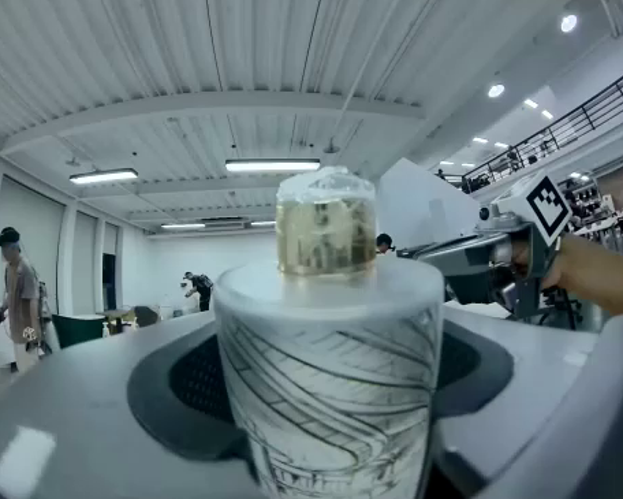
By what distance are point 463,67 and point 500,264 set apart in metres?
2.242

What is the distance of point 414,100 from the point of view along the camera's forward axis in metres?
1.770

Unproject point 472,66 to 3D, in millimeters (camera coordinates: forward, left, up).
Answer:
(1054, -1422, 1575)

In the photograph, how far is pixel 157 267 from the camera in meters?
5.341

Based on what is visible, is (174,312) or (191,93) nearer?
(191,93)

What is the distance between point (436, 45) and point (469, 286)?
2127 millimetres

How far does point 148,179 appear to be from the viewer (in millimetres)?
3013

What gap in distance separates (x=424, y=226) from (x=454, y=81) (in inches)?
139.94

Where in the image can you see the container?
(329, 402)

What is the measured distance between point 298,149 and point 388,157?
1348mm

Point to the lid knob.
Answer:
(327,219)

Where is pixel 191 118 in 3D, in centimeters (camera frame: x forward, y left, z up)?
(179.5, 133.2, 134.4)

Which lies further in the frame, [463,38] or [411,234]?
[411,234]

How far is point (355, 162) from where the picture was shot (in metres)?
3.272

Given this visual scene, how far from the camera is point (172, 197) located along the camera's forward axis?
3866mm

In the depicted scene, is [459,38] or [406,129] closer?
[459,38]

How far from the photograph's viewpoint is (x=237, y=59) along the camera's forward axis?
3.899 feet

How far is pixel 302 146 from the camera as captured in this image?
263.8cm

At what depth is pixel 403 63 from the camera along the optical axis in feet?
4.203
